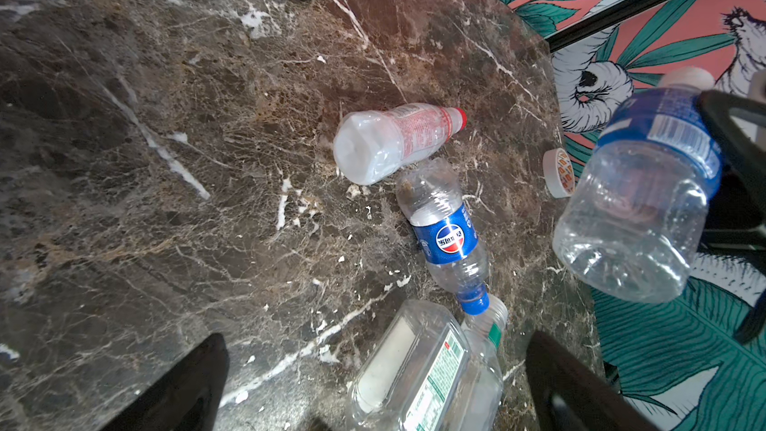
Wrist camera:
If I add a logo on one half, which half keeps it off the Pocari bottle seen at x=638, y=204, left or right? left
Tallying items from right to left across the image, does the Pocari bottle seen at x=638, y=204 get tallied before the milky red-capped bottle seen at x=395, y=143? yes
